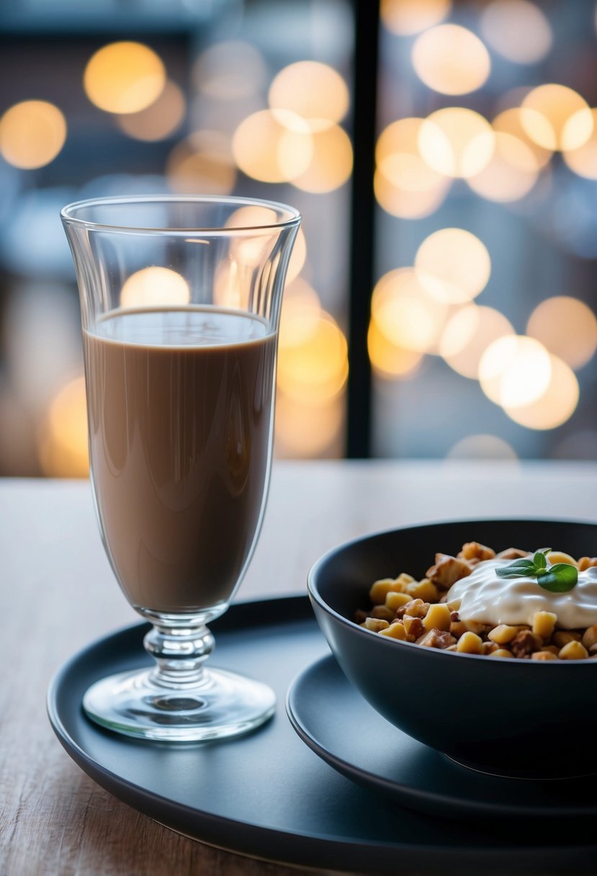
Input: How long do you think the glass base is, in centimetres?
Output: close to 6.3 centimeters
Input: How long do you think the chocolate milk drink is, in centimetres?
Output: close to 10.0 centimeters
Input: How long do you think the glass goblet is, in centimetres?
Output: close to 18.0 centimeters
